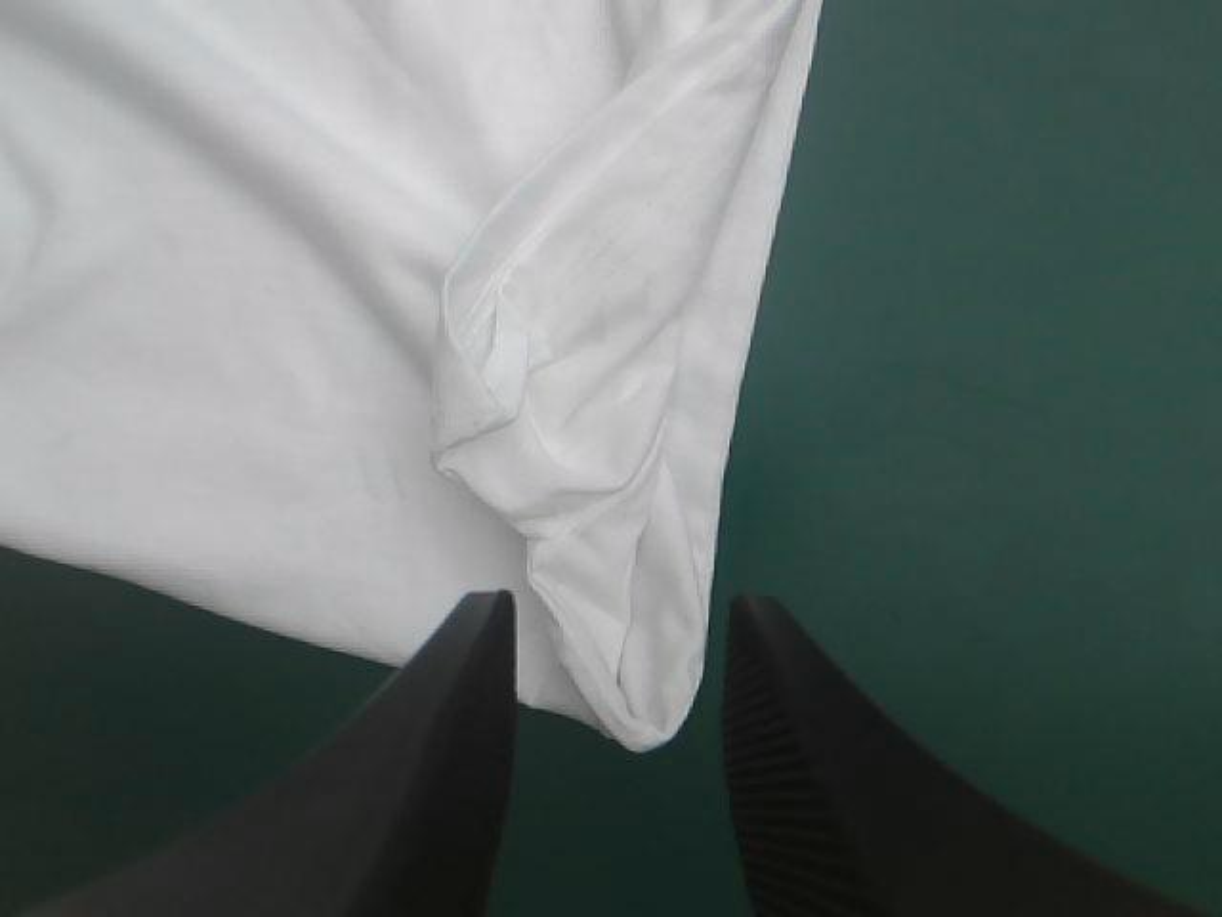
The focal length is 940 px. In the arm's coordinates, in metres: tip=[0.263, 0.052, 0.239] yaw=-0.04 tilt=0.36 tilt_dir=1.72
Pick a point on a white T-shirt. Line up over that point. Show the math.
White T-shirt: at (337, 253)
Going straight down, the gripper lands at: (648, 519)
Gap right in the picture: about -0.094 m
Gap up in the picture: about 0.076 m
Picture right, in the arm's axes = (cos(yaw), sin(yaw)) = (cos(-0.04), sin(-0.04)) = (0.999, -0.040)
Picture up, in the arm's axes = (-sin(yaw), cos(yaw)) = (0.040, 0.999)
Move = gap right * picture right + gap up * picture up = -0.094 * (0.999, -0.040) + 0.076 * (0.040, 0.999) = (-0.091, 0.080) m
Target = tip + move = (0.263, 0.052) + (-0.091, 0.080) = (0.172, 0.132) m
Length of the move = sqrt((-0.091)^2 + 0.080^2) = 0.121 m
Lined up already (within 0.02 m)? 0.121 >= 0.02, so no
